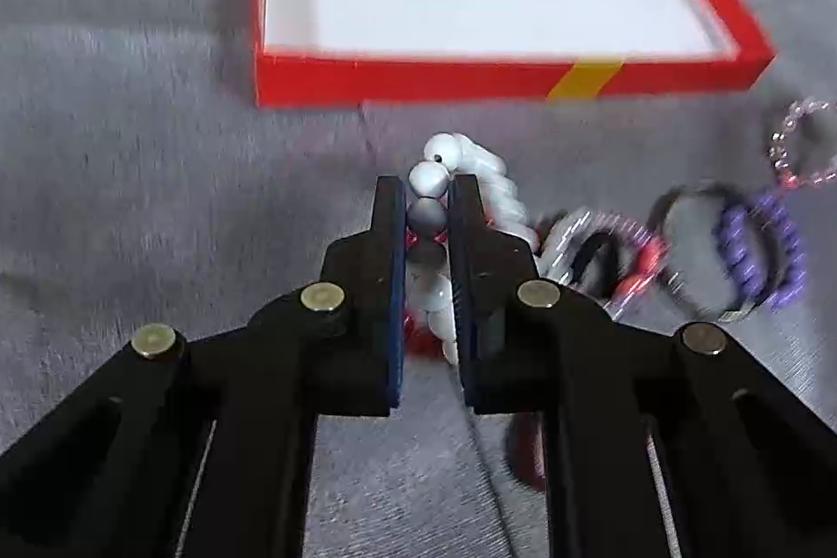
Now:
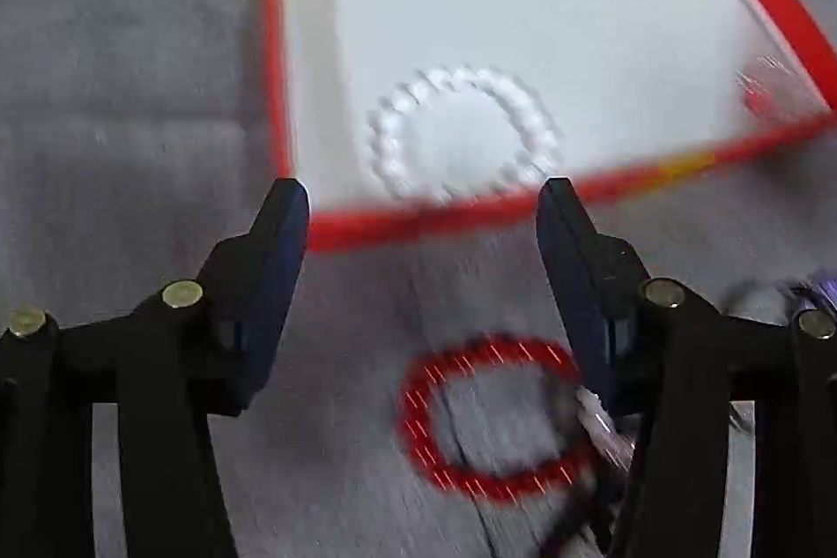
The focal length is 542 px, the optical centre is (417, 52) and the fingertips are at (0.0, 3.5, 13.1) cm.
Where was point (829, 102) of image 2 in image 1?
[746, 52]
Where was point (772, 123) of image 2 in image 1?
[689, 56]
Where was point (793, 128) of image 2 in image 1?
[711, 58]
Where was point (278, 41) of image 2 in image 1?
out of view
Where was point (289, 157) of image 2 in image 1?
[262, 45]
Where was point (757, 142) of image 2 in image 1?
[674, 66]
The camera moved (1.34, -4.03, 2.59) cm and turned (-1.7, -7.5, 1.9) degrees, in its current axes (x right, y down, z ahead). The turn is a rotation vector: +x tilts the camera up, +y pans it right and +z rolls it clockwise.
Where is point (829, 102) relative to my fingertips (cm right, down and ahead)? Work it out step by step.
In image 1: (746, 52)
Lens distortion: too large to triangulate
Depth: about 21.6 cm
Right of the camera: about 21.0 cm
Down from the camera: about 2.6 cm
From the fingertips = (right, down, depth) - fingertips = (21.0, 2.6, 21.6) - (0.0, 3.5, 13.1) = (21.0, -0.9, 8.5) cm
Between the fingers? no
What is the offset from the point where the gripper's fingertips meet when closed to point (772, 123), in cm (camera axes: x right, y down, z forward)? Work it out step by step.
In image 1: (689, 56)
Lens distortion: too large to triangulate
Depth: about 21.4 cm
Right of the camera: about 16.7 cm
Down from the camera: about 3.4 cm
From the fingertips = (right, down, depth) - fingertips = (16.7, 3.4, 21.4) - (0.0, 3.5, 13.1) = (16.7, -0.1, 8.3) cm
Between the fingers? no
